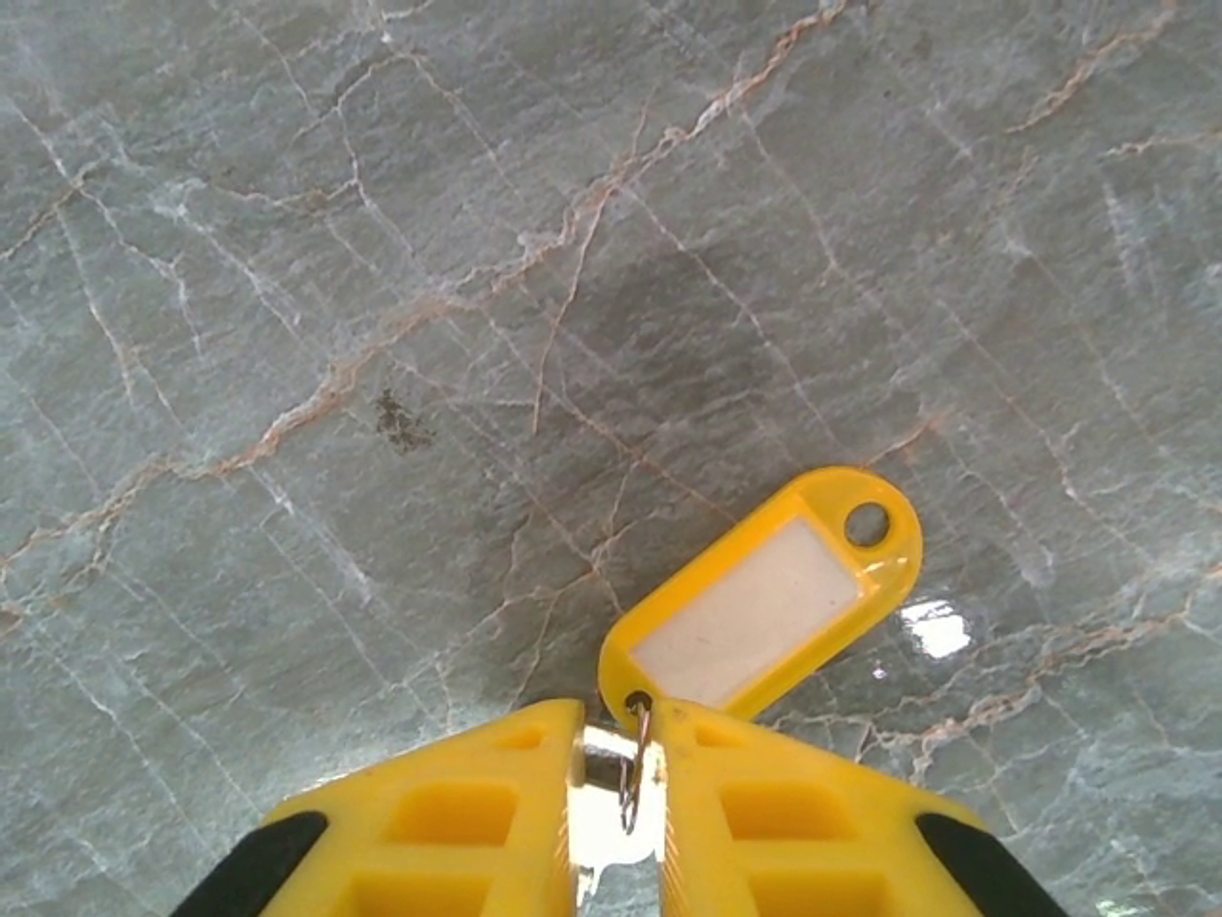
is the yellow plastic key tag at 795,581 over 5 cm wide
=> no
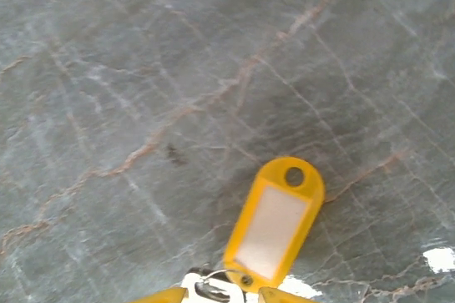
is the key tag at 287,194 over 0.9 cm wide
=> yes
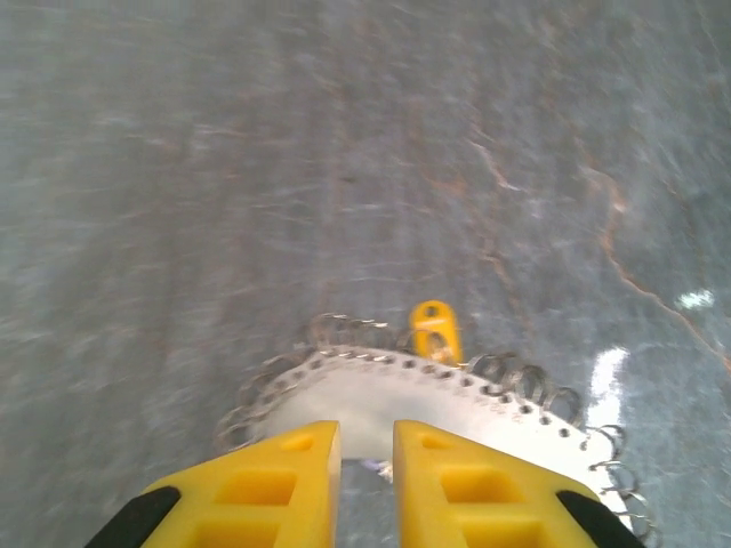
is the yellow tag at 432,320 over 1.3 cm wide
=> yes
